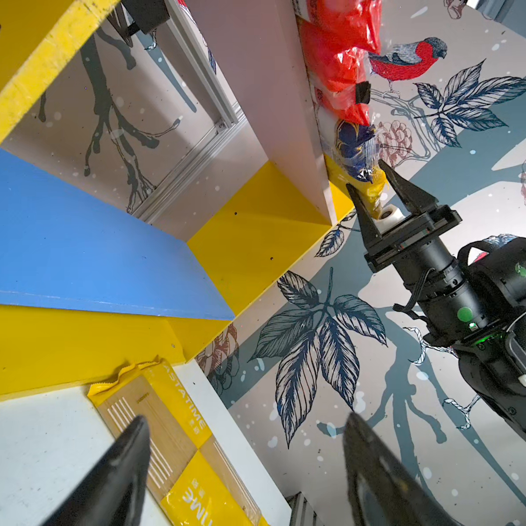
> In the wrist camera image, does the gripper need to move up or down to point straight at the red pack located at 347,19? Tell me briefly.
Move up in the image.
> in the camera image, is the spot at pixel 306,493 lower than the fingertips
Yes.
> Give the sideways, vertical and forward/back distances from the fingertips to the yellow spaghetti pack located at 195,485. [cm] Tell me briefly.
6.1 cm to the left, 32.8 cm down and 15.7 cm forward, gripper frame.
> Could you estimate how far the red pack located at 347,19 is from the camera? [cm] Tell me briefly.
Estimated at 15.7 cm.
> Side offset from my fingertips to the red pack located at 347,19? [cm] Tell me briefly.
Looks like 5.7 cm to the right.
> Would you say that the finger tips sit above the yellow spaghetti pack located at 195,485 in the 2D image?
Yes.
